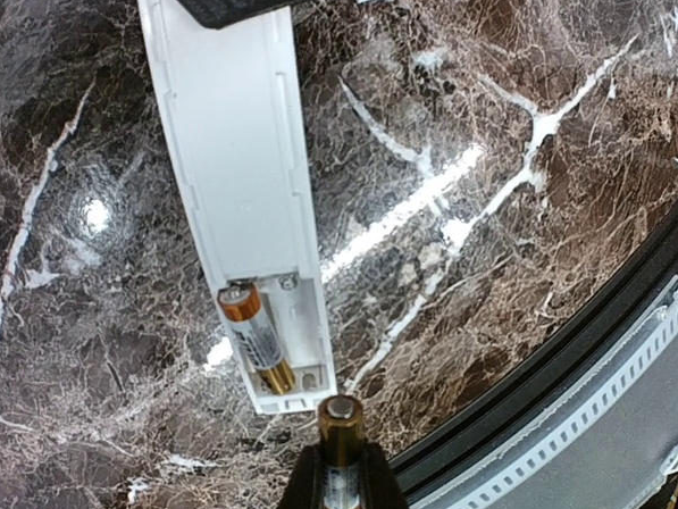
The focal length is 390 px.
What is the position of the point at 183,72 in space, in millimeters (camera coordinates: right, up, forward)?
(-30, 35, 65)

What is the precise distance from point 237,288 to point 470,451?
21.2 cm

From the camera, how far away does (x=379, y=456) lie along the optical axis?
0.271 ft

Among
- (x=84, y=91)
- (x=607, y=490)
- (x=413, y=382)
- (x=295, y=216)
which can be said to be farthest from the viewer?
(x=607, y=490)

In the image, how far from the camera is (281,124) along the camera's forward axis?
74 millimetres

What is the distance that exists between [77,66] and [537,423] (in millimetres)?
324

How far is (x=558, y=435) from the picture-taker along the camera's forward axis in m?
0.242

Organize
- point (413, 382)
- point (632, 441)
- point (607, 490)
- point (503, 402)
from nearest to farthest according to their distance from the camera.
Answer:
point (413, 382)
point (503, 402)
point (632, 441)
point (607, 490)

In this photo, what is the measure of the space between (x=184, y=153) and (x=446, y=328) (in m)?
0.152

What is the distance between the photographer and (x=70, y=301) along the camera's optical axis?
0.470ft

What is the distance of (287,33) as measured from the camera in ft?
0.211

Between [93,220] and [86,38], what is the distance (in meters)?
0.074

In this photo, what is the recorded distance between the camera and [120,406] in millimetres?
164

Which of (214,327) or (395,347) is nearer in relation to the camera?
(214,327)

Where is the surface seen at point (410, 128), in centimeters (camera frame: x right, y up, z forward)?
(2.9, 5.1, 15.1)

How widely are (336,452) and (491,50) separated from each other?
16.3 centimetres

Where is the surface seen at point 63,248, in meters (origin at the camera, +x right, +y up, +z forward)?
(-0.116, 0.002, 0.135)

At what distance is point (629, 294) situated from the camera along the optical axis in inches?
8.43

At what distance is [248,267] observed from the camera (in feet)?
0.302

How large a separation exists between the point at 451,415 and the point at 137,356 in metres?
0.172

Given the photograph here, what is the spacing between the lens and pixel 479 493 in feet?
0.797

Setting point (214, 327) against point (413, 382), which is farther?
point (413, 382)

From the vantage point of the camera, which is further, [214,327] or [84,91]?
[214,327]
